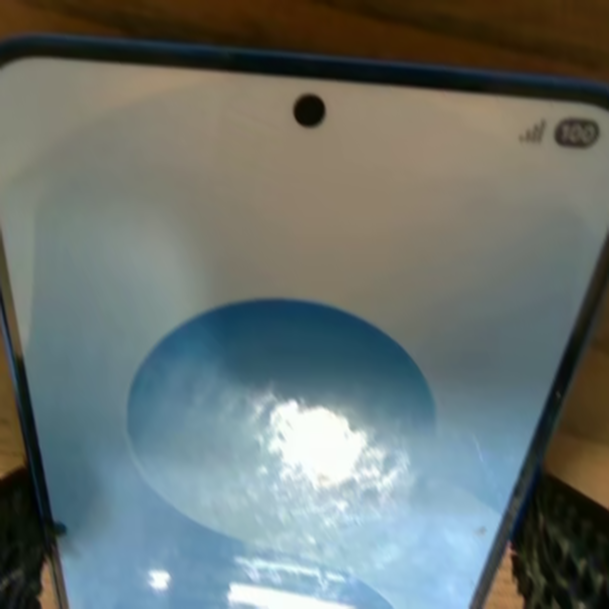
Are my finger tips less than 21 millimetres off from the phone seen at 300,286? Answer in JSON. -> {"estimate": false}
